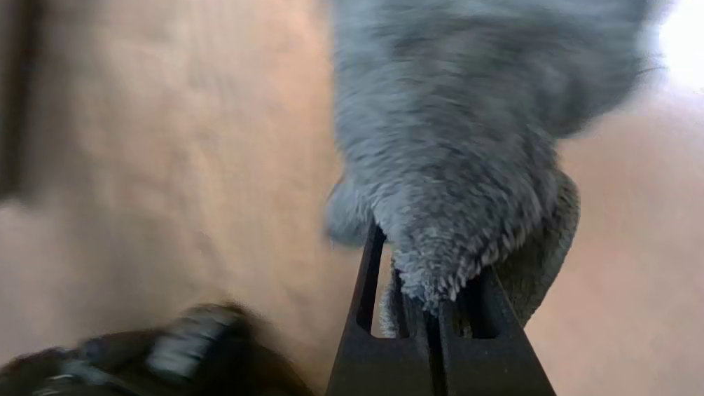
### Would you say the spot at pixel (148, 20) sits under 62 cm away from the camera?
Yes

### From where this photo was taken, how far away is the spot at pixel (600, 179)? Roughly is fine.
35 cm

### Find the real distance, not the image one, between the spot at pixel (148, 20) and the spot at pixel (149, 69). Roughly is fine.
5 cm

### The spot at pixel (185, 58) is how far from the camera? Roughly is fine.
49 cm

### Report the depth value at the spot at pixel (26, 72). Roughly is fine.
57 cm

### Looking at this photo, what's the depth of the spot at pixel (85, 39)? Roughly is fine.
52 cm

